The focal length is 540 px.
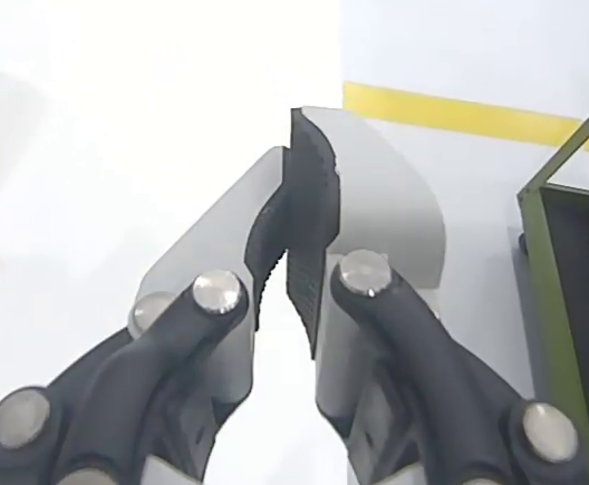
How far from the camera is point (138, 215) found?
296 mm

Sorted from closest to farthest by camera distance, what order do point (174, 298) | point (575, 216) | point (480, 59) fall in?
point (174, 298), point (575, 216), point (480, 59)

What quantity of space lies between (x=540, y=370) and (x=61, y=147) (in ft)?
3.101

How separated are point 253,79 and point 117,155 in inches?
4.12

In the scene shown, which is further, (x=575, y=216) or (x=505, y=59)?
(x=505, y=59)

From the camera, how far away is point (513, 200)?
117.3 cm

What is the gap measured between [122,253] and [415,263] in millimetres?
216

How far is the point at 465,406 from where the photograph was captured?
76 millimetres

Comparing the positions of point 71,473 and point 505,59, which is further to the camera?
point 505,59

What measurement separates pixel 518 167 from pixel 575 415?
58.7cm

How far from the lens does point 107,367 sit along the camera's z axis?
0.078 meters

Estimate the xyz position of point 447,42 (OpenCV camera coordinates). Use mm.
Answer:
(400, -524, 1382)

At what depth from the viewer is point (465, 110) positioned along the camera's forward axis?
4.177 feet

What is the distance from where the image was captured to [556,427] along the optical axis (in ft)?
0.248

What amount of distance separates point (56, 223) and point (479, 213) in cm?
99.7

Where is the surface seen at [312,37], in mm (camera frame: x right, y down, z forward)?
(9, -148, 381)

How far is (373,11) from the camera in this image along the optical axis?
139.0 cm

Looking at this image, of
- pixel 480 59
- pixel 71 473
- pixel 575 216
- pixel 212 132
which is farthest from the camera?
pixel 480 59

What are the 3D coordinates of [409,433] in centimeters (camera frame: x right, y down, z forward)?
(1.6, 2.8, 8.2)

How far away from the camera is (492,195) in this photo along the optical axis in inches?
46.05

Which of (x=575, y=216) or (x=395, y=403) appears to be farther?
(x=575, y=216)

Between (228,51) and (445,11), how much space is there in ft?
4.216

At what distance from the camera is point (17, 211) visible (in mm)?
286
